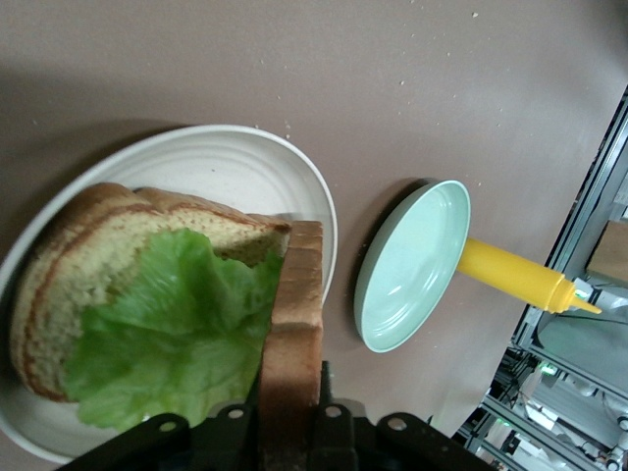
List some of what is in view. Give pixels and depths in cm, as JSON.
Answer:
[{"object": "top bread slice", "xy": [292, 335], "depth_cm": 13.4}]

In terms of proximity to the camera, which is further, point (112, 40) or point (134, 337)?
point (134, 337)

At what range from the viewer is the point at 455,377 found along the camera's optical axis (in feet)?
2.927

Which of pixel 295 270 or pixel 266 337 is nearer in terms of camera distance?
pixel 266 337

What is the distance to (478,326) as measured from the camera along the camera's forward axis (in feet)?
2.783

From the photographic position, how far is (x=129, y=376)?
18.3 centimetres

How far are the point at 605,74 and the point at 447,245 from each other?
66.4 centimetres

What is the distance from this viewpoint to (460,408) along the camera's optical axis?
1103 millimetres

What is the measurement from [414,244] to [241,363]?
0.893 ft

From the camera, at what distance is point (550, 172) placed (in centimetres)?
78.7

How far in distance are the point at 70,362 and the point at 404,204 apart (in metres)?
0.281

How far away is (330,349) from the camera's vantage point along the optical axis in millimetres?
389

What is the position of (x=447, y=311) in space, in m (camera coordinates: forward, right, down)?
(0.635, 0.219, 0.120)

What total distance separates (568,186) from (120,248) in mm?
1133

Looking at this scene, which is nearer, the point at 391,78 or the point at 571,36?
the point at 391,78

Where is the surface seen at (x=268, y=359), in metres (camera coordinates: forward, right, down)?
(0.125, -0.016, 0.040)

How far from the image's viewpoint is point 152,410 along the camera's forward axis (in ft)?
0.636

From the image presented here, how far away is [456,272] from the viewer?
0.589m
